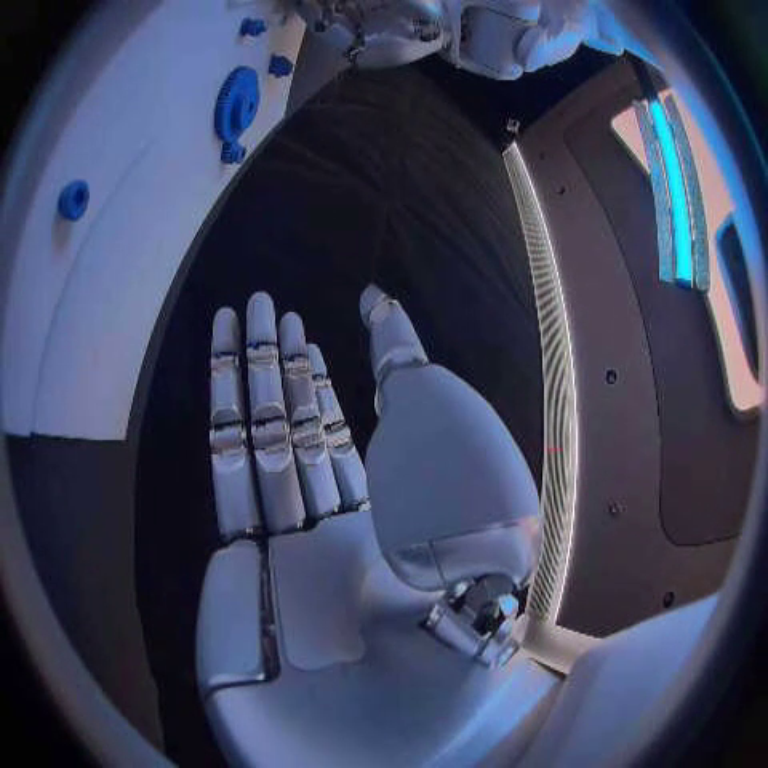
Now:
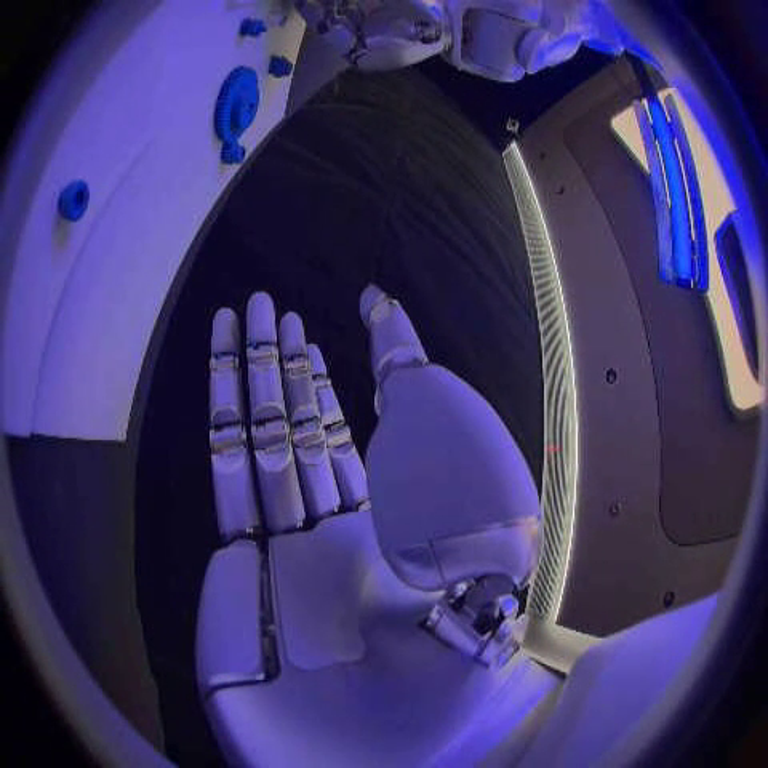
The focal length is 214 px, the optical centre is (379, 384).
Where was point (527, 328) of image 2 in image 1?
[527, 328]
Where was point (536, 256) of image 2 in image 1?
[536, 256]
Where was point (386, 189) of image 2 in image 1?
[386, 189]
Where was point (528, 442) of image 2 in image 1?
[528, 442]
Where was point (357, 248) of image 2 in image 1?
[358, 248]
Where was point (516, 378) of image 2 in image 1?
[516, 378]
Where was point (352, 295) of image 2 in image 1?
[353, 295]
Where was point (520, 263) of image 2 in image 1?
[521, 263]
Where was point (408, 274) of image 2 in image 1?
[409, 274]
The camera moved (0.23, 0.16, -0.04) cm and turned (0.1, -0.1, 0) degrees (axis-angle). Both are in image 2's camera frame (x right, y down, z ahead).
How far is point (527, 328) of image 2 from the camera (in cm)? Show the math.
Match in image 1: (527, 328)
Lens distortion: too large to triangulate
Estimated depth: about 110.7 cm
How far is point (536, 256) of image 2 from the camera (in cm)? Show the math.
Match in image 1: (536, 256)
Lens distortion: too large to triangulate
Estimated depth: about 129.5 cm
